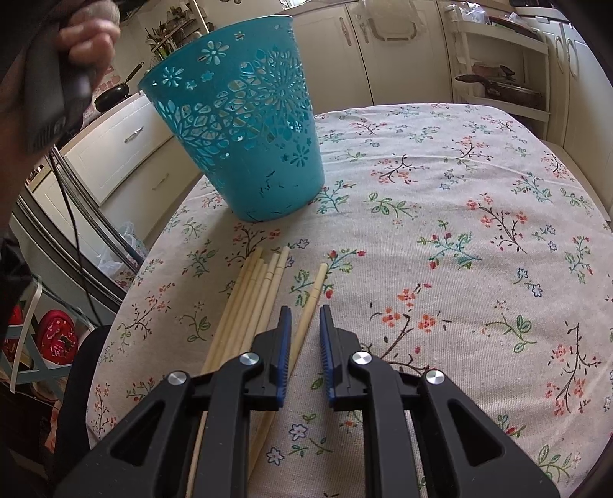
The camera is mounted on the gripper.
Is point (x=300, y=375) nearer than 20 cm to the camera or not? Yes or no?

Yes

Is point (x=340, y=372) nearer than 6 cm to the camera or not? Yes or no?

No

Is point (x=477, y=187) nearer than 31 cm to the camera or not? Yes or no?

Yes

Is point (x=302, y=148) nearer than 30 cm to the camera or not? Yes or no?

Yes

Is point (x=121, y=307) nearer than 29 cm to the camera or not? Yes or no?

Yes

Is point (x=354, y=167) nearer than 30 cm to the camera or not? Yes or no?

Yes

